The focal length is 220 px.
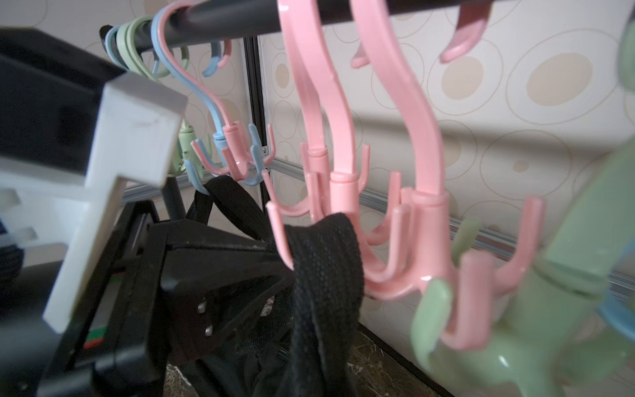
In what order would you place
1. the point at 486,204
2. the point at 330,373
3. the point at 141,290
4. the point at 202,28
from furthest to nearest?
the point at 486,204 > the point at 202,28 > the point at 141,290 > the point at 330,373

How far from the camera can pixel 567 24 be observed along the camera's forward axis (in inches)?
10.65

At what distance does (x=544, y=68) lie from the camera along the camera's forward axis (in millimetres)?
294

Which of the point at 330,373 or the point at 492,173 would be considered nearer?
the point at 330,373

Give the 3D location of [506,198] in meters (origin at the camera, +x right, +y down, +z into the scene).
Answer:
(0.317, 0.003, 0.370)

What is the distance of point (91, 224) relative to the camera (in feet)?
0.25

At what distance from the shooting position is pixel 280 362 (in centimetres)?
34.0

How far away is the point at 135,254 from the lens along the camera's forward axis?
0.366 ft

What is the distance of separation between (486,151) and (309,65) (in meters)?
0.40

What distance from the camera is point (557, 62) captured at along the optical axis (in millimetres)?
285

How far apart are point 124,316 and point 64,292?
22 mm

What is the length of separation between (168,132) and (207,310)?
90 mm

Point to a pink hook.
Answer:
(276,233)

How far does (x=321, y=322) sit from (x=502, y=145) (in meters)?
0.42

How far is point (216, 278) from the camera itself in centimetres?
11.0

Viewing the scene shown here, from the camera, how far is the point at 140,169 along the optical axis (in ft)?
0.24

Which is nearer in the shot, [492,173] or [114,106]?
[114,106]

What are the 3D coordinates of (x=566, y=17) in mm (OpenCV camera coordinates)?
(305, -204, 269)
